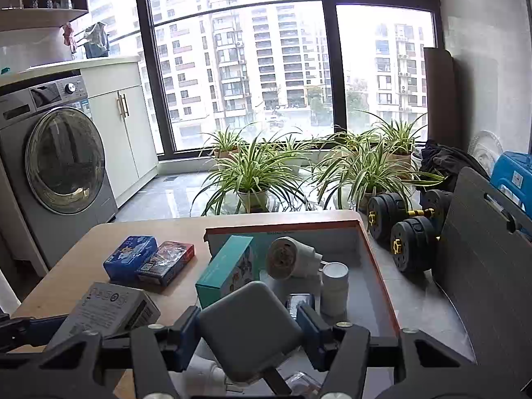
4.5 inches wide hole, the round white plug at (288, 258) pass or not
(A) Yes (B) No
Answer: (A) Yes
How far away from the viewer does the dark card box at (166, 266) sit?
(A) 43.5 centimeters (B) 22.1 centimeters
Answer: (A) 43.5 centimeters
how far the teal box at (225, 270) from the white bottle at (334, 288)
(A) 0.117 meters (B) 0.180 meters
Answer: (A) 0.117 meters
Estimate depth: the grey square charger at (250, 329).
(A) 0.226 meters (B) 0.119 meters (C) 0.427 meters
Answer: (B) 0.119 meters
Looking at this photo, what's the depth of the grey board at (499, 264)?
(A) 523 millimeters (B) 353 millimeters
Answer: (A) 523 millimeters
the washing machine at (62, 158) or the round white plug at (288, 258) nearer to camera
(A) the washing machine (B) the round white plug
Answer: (B) the round white plug
